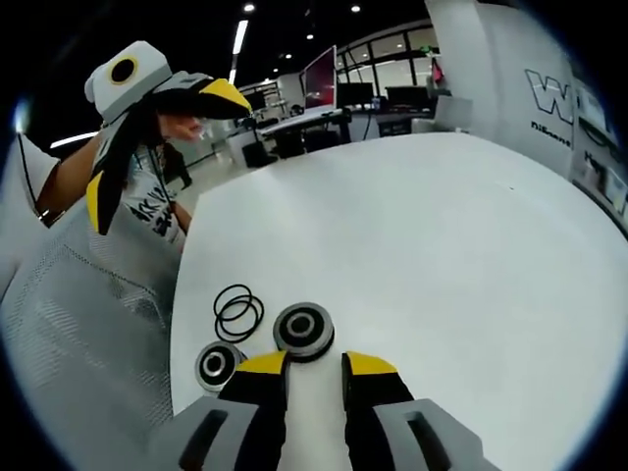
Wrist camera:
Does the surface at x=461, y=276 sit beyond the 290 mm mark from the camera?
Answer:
No
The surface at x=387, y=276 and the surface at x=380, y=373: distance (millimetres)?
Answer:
Roughly 108 mm
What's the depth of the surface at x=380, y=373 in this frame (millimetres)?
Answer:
Roughly 78 mm
